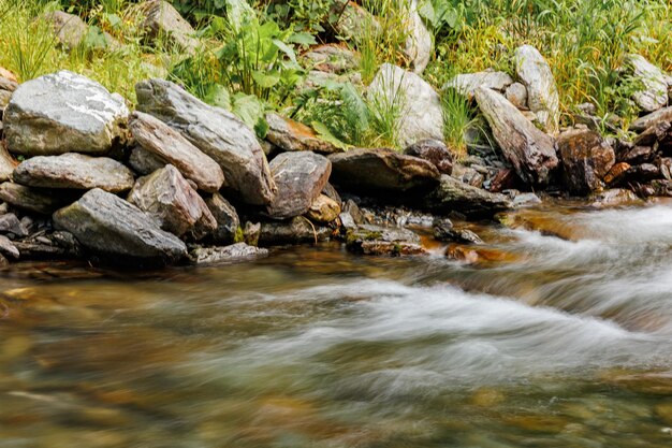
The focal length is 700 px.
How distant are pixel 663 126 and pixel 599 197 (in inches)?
49.0

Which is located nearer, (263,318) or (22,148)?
(263,318)

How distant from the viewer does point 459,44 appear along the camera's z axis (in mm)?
8648

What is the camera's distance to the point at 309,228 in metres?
5.36

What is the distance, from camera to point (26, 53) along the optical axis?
586cm

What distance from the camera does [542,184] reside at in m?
6.94

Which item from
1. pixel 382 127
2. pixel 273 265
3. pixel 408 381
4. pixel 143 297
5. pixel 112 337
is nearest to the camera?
pixel 408 381

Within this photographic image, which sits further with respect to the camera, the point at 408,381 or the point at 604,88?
the point at 604,88

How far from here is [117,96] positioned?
518cm

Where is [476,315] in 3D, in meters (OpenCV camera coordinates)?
(0.76, 0.50, 3.83)

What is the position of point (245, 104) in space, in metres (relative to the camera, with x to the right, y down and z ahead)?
(-0.74, -0.97, 5.72)

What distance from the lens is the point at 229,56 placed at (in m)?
6.25

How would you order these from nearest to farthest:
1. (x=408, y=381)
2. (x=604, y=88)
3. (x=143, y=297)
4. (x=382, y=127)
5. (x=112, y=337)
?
(x=408, y=381)
(x=112, y=337)
(x=143, y=297)
(x=382, y=127)
(x=604, y=88)

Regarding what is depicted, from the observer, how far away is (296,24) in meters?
8.66

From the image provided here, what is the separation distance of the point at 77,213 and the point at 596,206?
4511mm

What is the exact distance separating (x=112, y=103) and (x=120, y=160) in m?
0.42

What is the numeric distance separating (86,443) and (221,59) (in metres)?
4.66

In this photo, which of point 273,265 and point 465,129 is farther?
point 465,129

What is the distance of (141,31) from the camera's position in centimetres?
754

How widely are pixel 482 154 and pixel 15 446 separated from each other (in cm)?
587

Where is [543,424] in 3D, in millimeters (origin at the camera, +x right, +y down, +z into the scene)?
(671, 649, 2266)

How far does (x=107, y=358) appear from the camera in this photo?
3.01 metres

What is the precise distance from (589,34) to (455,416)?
697 centimetres
